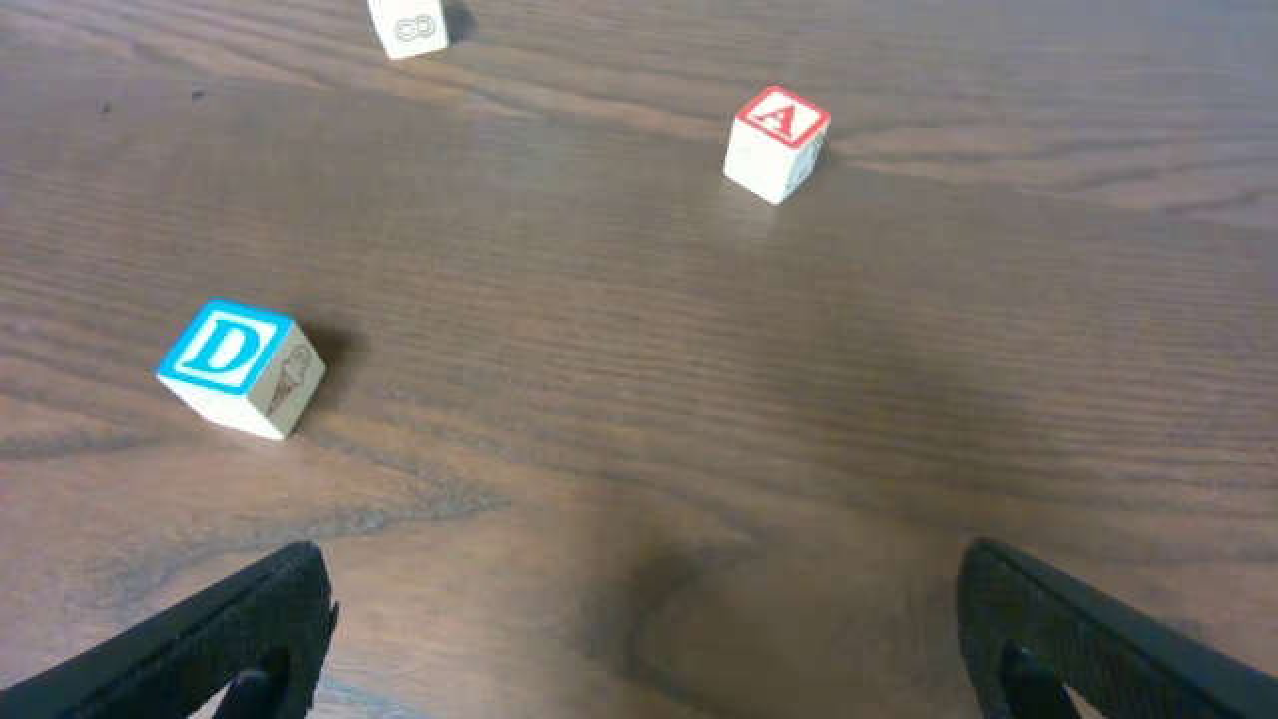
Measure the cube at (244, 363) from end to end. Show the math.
Physical size ~ 3.9 cm
Edges: (211, 420), (275, 314)
Size in the image = sqrt((275 - 211)**2 + (420 - 314)**2) = 124 px
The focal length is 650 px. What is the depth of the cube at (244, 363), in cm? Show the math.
Depth = focal length * physical size / size in the image = 650 * 3.9 / 124 = 20.4 cm
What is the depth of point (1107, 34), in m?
0.361
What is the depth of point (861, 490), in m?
0.214
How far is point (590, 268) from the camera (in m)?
0.255
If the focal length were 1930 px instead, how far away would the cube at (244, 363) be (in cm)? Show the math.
Depth = focal length * physical size / size in the image = 1930 * 3.9 / 124 = 60.7 cm
